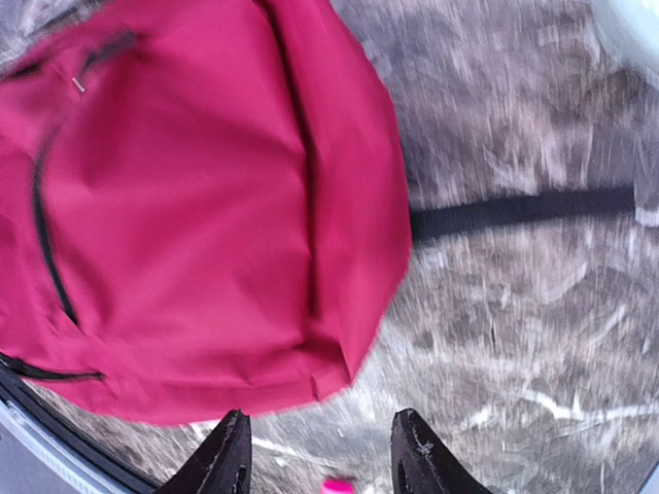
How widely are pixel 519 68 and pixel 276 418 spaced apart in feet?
1.031

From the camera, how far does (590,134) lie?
0.626 feet

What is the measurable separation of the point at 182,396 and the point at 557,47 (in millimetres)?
365

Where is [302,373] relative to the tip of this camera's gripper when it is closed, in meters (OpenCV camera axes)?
(-0.010, 0.017, 0.091)

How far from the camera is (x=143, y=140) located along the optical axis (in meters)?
0.177

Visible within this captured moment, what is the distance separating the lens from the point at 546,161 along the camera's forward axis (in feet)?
0.657

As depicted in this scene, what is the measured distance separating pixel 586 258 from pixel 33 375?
1.429 feet

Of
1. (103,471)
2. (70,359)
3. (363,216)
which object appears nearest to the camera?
(363,216)

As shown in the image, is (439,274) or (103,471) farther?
(103,471)

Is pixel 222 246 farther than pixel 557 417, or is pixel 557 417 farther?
pixel 557 417

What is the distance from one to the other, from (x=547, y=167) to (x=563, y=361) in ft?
0.458

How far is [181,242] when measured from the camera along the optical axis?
18.8 cm

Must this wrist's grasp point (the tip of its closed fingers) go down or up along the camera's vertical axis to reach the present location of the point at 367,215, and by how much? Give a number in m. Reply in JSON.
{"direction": "up", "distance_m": 0.067}

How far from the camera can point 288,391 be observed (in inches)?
7.45

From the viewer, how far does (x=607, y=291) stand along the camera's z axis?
0.196 meters

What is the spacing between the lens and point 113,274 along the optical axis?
181mm

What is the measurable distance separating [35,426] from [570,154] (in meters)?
0.638

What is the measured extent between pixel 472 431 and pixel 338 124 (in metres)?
0.231

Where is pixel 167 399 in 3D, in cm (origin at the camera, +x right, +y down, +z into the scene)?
(-10.6, 10.5, 21.4)

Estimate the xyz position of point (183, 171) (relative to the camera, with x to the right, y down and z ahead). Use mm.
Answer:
(-76, -43, 183)

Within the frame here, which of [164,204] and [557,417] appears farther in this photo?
[557,417]

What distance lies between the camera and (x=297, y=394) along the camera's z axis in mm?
187

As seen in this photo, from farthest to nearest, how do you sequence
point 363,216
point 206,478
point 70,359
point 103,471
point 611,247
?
point 103,471
point 70,359
point 611,247
point 363,216
point 206,478

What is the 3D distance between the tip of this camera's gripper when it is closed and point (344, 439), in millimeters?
175

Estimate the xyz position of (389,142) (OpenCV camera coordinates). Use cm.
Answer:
(3.4, -5.1, 16.4)

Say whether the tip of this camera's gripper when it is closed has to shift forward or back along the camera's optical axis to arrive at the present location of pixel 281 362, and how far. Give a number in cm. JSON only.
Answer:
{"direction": "forward", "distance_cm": 9.7}

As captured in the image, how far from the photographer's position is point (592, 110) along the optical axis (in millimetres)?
189
